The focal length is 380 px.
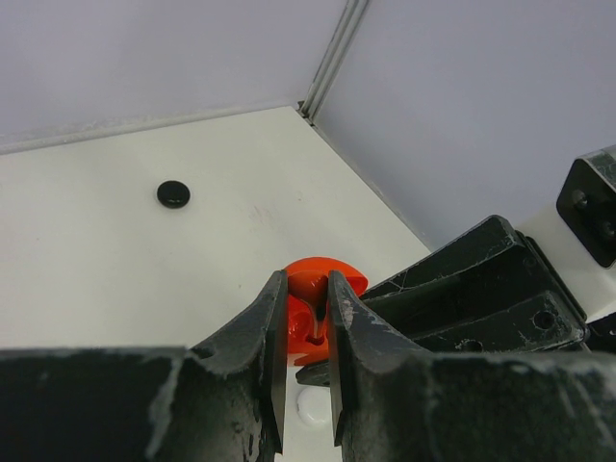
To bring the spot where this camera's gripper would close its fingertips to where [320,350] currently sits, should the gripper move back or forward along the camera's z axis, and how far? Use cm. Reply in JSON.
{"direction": "forward", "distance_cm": 2.4}

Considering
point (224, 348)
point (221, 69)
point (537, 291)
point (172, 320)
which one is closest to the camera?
point (224, 348)

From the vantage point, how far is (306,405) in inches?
18.12

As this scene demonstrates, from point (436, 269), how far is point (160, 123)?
617mm

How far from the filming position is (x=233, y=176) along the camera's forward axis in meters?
0.670

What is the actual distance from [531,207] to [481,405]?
0.742 m

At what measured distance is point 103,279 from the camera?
0.470 meters

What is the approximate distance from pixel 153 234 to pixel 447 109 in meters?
0.566

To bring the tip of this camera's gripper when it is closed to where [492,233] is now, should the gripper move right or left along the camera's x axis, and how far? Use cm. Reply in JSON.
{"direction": "right", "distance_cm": 9.3}

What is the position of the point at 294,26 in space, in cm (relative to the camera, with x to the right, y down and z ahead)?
(-3.8, -38.8, 71.0)

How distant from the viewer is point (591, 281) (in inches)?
6.76

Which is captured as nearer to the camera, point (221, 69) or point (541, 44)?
point (541, 44)

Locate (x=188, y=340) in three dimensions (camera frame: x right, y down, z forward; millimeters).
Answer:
(-157, 137, 466)

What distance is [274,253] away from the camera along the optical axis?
0.602 meters

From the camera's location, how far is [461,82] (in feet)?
2.223

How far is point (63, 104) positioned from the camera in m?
0.530

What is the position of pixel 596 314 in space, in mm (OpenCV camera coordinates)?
(130, 39, 170)

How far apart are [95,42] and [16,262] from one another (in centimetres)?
30.1

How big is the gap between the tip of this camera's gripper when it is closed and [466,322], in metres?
0.083

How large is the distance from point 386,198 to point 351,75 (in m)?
0.285

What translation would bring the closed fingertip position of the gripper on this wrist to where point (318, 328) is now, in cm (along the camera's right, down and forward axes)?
(0.4, 2.4, 1.8)

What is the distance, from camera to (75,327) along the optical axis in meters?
0.425

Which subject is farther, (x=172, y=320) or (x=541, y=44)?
(x=541, y=44)

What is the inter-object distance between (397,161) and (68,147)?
0.615 m

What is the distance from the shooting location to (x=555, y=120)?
0.600 metres

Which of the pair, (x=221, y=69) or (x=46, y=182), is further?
(x=221, y=69)

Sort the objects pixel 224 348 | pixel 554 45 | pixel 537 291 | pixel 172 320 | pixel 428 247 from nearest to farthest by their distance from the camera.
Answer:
1. pixel 224 348
2. pixel 537 291
3. pixel 172 320
4. pixel 554 45
5. pixel 428 247
